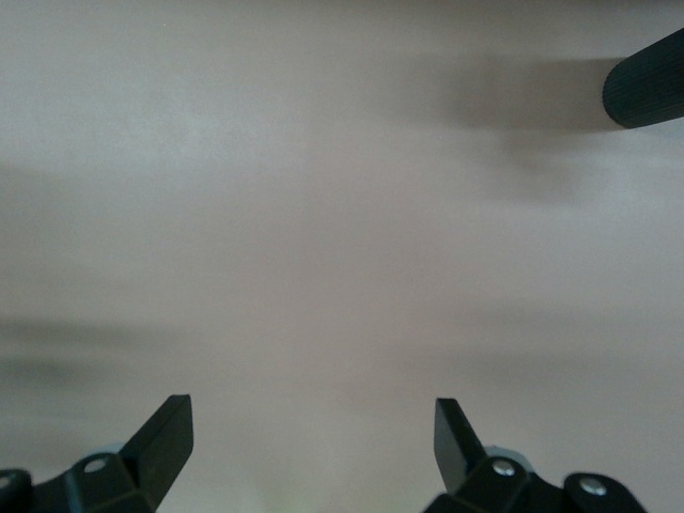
> How far is the spot at pixel (663, 115) to the spot at pixel (267, 200) (metres)? A rough figure will do. Answer in JSON.
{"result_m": 0.51}
> Out of the spot at pixel (518, 360) and the spot at pixel (663, 115), which is closer in? Answer in JSON.
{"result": "spot at pixel (663, 115)"}
> Measure the straight-line distance from the spot at pixel (250, 65) to the spot at pixel (166, 53). Use metres. A rough figure will do. Answer in JSON.
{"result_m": 0.12}
> Which one is farther, camera-wise: the spot at pixel (26, 466) or the spot at pixel (166, 53)? Answer in JSON.
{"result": "spot at pixel (26, 466)"}
> For this image, is the spot at pixel (267, 200) less than 0.29 m away from the camera? Answer in JSON.
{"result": false}
> The spot at pixel (250, 65) is how far from the camera (metres)? A rough figure will do. Answer in JSON.
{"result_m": 0.57}
> Work out how far the spot at pixel (622, 312) is from the camera's viewpoint. Use metres. A rough figure will do. Answer in JSON.
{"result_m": 0.61}
> Distance between the spot at pixel (518, 360) and the spot at pixel (622, 312) please
Use metres. A rough figure will do. Answer in JSON.
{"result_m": 0.17}
